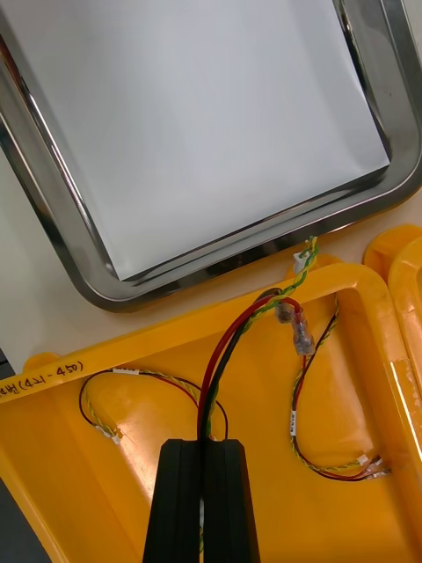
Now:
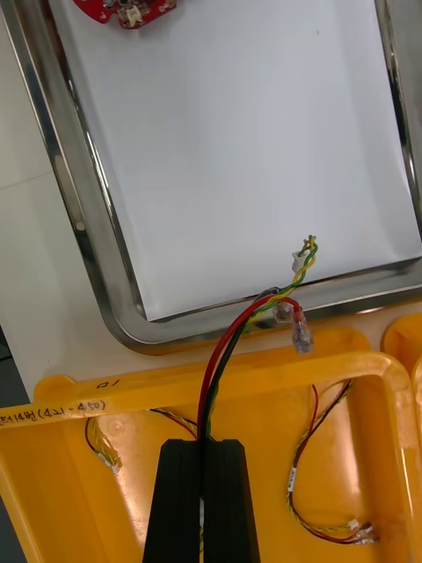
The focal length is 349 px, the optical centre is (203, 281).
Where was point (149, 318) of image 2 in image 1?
[121, 277]
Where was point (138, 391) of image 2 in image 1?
[113, 346]
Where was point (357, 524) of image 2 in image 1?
[366, 459]
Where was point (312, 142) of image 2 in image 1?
[256, 62]
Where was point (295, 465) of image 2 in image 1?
[295, 408]
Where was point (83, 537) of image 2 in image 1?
[95, 511]
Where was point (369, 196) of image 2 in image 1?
[325, 110]
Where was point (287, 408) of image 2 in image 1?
[276, 350]
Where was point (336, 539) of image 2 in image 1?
[347, 477]
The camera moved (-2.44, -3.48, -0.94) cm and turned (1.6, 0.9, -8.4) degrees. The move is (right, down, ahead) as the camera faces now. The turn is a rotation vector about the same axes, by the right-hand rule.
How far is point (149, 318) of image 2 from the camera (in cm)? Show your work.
Same point in image 1: (121, 277)
Lens distortion: small
Corrected for the turn = (121, 277) rotated by (-1.6, -0.9, 8.4) degrees = (116, 274)
Shift in y = 274 - 318 = -44 px
Pixels from centre = 274 - 281 = -7 px
Depth = (focal length × move down - pixels from centre × move ahead) / shift = (349 × (-3.48) - (-7) × (-0.94)) / (-44) = (-1214.52 - 6.58) / (-44) = -1221.1 / (-44) = 27.8 cm
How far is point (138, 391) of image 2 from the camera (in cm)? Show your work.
Same point in image 1: (113, 346)
Lens distortion: small
Corrected for the turn = (113, 346) rotated by (-1.6, -0.9, 8.4) degrees = (97, 342)
Shift in y = 342 - 391 = -49 px
Pixels from centre = 342 - 281 = 61 px
Depth = (focal length × move down - pixels from centre × move ahead) / shift = (349 × (-3.48) - 61 × (-0.94)) / (-49) = (-1214.52 - (-57.34)) / (-49) = -1157.18 / (-49) = 23.6 cm
